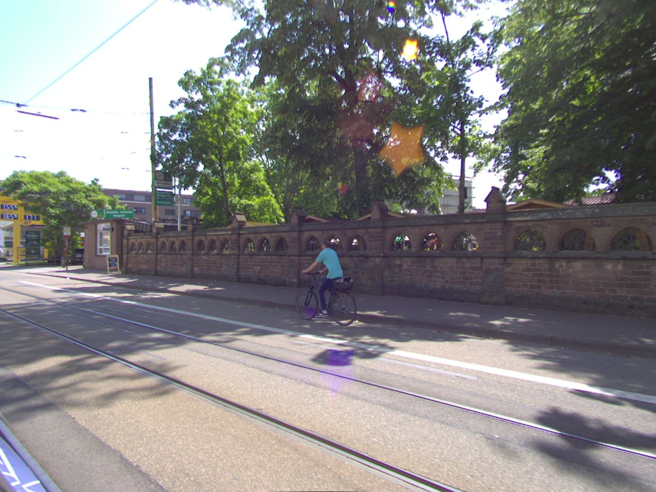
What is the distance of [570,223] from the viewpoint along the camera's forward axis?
9097 mm

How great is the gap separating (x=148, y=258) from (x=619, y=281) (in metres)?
20.6

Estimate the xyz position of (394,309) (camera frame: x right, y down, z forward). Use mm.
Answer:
(1625, 1508, 9979)

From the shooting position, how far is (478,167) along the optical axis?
3213cm

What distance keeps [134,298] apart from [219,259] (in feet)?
15.3

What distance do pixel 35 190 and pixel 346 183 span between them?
30167 millimetres

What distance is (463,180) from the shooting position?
522 inches

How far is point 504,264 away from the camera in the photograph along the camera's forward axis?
9925 mm

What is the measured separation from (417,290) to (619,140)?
305 inches

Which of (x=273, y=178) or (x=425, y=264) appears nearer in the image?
(x=425, y=264)

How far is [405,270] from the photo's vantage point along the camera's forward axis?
11742mm

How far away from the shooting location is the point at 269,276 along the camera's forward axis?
50.8ft

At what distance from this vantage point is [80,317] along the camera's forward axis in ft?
30.1

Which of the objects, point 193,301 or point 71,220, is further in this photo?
point 71,220

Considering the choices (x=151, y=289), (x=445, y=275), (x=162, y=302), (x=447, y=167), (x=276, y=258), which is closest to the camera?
(x=445, y=275)

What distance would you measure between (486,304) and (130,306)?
941 cm

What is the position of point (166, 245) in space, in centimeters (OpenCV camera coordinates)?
(-823, -4, 2070)

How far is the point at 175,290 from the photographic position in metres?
15.3

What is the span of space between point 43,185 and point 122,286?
26681 millimetres

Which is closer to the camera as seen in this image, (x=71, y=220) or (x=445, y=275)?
(x=445, y=275)

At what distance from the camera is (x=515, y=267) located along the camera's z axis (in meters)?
9.82

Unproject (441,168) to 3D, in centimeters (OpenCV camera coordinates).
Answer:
(532, -352, 1917)

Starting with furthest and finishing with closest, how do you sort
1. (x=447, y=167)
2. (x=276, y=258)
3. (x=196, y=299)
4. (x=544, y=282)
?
(x=447, y=167), (x=276, y=258), (x=196, y=299), (x=544, y=282)
